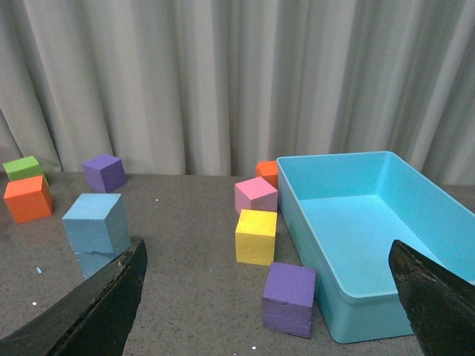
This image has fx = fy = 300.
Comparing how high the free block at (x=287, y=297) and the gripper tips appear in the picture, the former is lower.
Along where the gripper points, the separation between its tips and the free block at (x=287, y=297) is 6 in.
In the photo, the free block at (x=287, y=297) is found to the right of the gripper.
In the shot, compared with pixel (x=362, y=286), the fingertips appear higher.
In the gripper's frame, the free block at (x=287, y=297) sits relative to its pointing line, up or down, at 9 in down.
